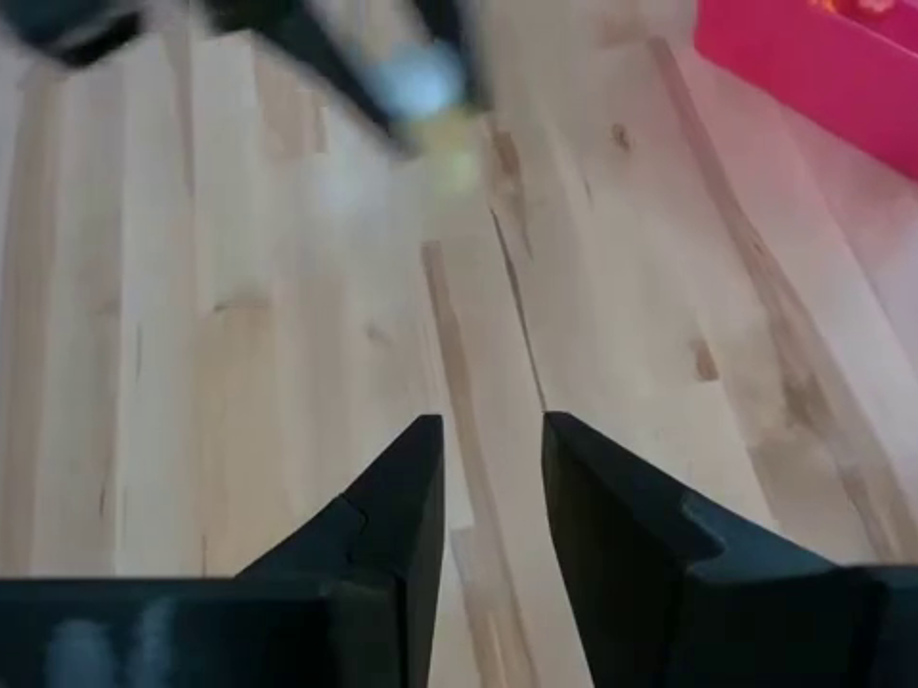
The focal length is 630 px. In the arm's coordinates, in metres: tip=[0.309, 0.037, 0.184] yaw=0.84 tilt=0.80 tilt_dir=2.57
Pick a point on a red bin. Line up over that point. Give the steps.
Red bin: pixel (863, 73)
Spot straight below the gripper: (538, 555)
Error right in the image ≈ 0.174 m
Error up in the image ≈ 0.221 m
Image right, in the arm's axes = (cos(yaw), sin(yaw)) = (cos(0.84), sin(0.84)) = (0.667, 0.745)
Image up, in the arm's axes = (-sin(yaw), cos(yaw)) = (-0.745, 0.667)
Move = error right × image right + error up × image up = 0.174 × (0.667, 0.745) + 0.221 × (-0.745, 0.667) = (-0.049, 0.277) m
Target = tip + move = (0.309, 0.037) + (-0.049, 0.277) = (0.260, 0.314) m
Length of the move = √((-0.049)² + 0.277²) = 0.281 m
Lined up already (within 0.02 m)? 0.281 ≥ 0.02, so no
